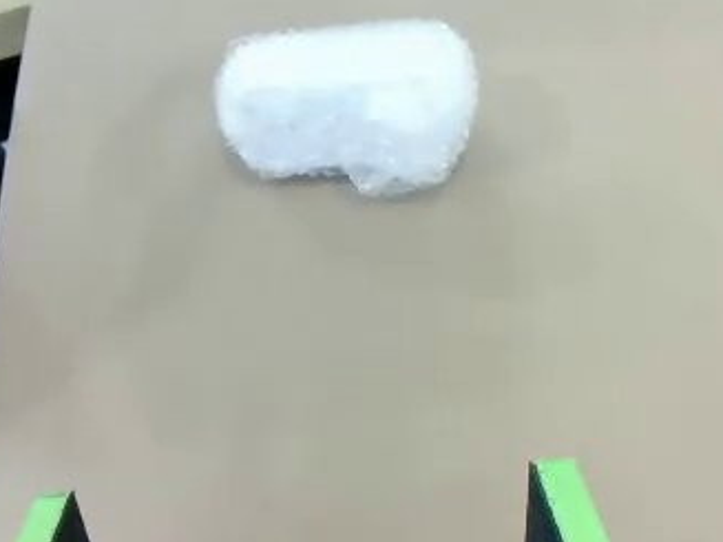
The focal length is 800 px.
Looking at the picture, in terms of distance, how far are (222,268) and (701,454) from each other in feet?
1.041

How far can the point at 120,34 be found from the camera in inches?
23.37

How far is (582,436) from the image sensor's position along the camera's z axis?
448 mm

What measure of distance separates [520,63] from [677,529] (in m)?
0.332

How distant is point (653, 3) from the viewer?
1.893ft

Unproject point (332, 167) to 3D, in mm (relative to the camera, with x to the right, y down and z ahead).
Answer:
(-18, -66, 507)

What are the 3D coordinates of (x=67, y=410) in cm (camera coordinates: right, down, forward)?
(-18.2, 8.7, 47.1)

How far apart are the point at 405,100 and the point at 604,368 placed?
0.645 ft

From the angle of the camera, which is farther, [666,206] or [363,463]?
[666,206]

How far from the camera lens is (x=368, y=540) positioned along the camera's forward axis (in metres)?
0.431

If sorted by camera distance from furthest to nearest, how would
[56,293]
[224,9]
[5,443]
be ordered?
[224,9]
[56,293]
[5,443]

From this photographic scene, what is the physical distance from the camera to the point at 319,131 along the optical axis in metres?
0.473

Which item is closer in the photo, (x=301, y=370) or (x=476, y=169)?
(x=301, y=370)

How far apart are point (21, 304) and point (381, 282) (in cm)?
24.0

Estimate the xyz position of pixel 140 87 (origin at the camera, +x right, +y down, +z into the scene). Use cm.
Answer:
(-16.3, -13.7, 57.0)

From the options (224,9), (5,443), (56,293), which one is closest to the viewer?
(5,443)

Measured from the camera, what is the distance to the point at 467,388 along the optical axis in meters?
0.465

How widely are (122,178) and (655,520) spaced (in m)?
0.409

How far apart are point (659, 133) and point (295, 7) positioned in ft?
0.936

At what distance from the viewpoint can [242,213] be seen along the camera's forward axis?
52.0 cm

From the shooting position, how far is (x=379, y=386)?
1.538 ft

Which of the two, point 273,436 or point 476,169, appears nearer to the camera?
point 273,436

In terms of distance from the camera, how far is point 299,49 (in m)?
0.473
